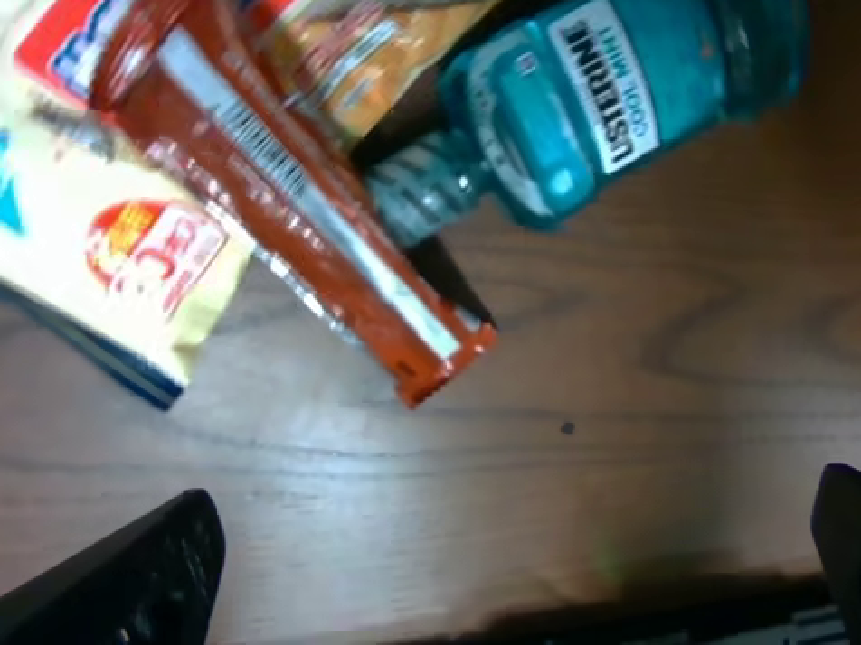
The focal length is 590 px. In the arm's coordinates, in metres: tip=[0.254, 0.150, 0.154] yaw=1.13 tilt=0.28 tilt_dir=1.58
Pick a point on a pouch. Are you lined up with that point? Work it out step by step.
Pouch: at (84, 239)
Where the gripper would land: (411, 306)
Error right in the image ≈ -0.100 m
Error up in the image ≈ 0.030 m
Image right, in the arm's axes = (cos(yaw), sin(yaw)) = (cos(1.13), sin(1.13)) = (0.427, 0.904)
Image up, in the arm's axes = (-sin(yaw), cos(yaw)) = (-0.904, 0.427)
Move = error right × image right + error up × image up = -0.100 × (0.427, 0.904) + 0.030 × (-0.904, 0.427) = (-0.070, -0.078) m
New position = tip + move = (0.254, 0.150) + (-0.070, -0.078) = (0.184, 0.072) m
Length of the move = √((-0.070)² + (-0.078)²) = 0.105 m
Lined up (within 0.02 m)? 0.105 ≥ 0.02, so no
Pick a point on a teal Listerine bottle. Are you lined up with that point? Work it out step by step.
Teal Listerine bottle: at (601, 100)
Where the gripper would land: (411, 306)
Error right in the image ≈ 0.067 m
Error up in the image ≈ 0.073 m
Image right, in the arm's axes = (cos(yaw), sin(yaw)) = (cos(1.13), sin(1.13)) = (0.427, 0.904)
Image up, in the arm's axes = (-sin(yaw), cos(yaw)) = (-0.904, 0.427)
Move = error right × image right + error up × image up = 0.067 × (0.427, 0.904) + 0.073 × (-0.904, 0.427) = (-0.037, 0.092) m
New position = tip + move = (0.254, 0.150) + (-0.037, 0.092) = (0.217, 0.242) m
Length of the move = √((-0.037)² + 0.092²) = 0.099 m
Lined up (within 0.02 m)? 0.099 ≥ 0.02, so no
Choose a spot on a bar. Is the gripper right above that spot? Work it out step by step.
Bar: at (299, 210)
Where the gripper would land: (411, 306)
Error right in the image ≈ -0.035 m
Error up in the image ≈ 0.037 m
Image right, in the arm's axes = (cos(yaw), sin(yaw)) = (cos(1.13), sin(1.13)) = (0.427, 0.904)
Image up, in the arm's axes = (-sin(yaw), cos(yaw)) = (-0.904, 0.427)
Move = error right × image right + error up × image up = -0.035 × (0.427, 0.904) + 0.037 × (-0.904, 0.427) = (-0.048, -0.016) m
New position = tip + move = (0.254, 0.150) + (-0.048, -0.016) = (0.206, 0.134) m
Length of the move = √((-0.048)² + (-0.016)²) = 0.051 m
Lined up (within 0.02 m)? 0.051 ≥ 0.02, so no
